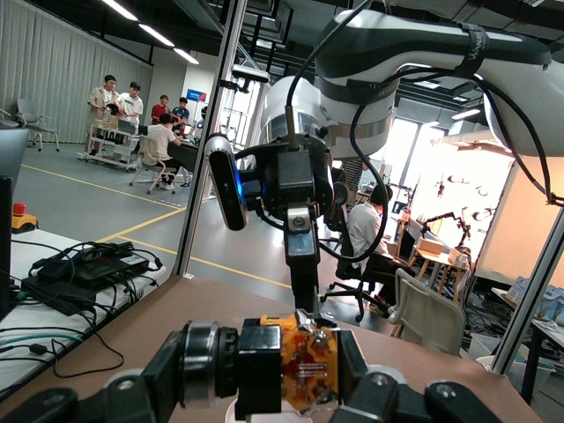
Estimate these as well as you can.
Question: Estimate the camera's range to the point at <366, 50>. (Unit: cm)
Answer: The scene depth at the point at <366, 50> is 33.1 centimeters.

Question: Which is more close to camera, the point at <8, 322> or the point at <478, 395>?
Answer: Measured from the camera, the closer of the point at <8, 322> and the point at <478, 395> is the point at <8, 322>.

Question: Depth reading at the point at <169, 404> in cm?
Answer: From the lens, the point at <169, 404> is about 13.1 centimeters away.

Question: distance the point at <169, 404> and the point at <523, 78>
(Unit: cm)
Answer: Straight-line distance, the point at <169, 404> to the point at <523, 78>: 44.9 centimeters.

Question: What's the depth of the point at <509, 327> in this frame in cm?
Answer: The distance from the camera to the point at <509, 327> is 120.2 centimeters.

